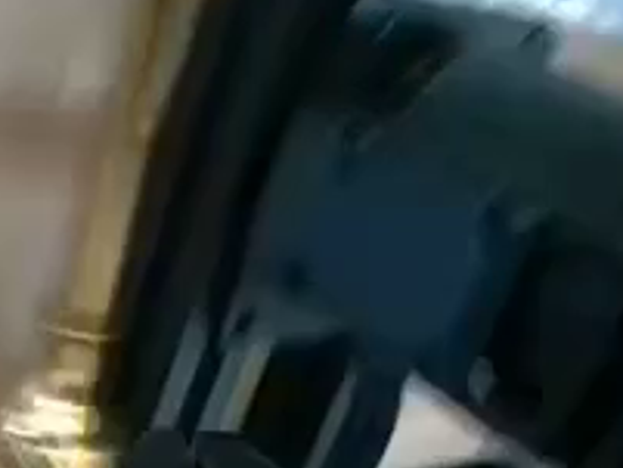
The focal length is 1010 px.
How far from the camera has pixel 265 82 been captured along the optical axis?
0.15 meters

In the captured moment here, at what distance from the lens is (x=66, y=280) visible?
17.0cm

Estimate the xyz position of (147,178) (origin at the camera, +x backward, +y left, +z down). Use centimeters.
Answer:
(-16.9, 2.8, -0.9)

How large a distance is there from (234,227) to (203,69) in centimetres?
2.6

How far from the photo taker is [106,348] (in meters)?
0.17

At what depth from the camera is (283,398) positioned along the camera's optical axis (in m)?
0.20

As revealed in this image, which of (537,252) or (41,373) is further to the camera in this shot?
(41,373)

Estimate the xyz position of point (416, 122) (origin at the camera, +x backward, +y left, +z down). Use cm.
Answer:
(-14.0, -1.3, -1.5)

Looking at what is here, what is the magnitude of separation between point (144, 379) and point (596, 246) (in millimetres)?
82

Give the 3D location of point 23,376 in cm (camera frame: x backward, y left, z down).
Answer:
(-17.2, 5.1, 2.5)

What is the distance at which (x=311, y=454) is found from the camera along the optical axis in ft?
0.68

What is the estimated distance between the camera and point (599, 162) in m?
0.13

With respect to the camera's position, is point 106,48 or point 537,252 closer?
point 537,252

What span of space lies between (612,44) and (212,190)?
102mm

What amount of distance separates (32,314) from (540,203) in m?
0.09

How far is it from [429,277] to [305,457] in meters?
0.08

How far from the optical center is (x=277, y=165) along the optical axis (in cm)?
14.8

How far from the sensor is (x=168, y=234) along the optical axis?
16.9 centimetres

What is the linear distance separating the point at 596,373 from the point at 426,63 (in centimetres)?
4.9

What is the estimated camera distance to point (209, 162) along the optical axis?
0.16m
